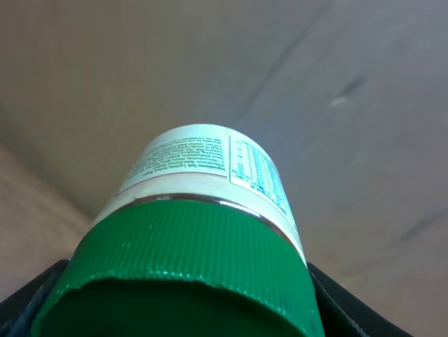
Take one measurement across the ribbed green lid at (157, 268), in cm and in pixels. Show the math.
True size ≈ 5.5 cm
Opposite edges: (67, 268), (305, 268)
Apparent size = 305 - 67 = 238 px
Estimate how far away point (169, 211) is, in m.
0.068
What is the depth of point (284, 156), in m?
0.218
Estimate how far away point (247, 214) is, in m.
0.072
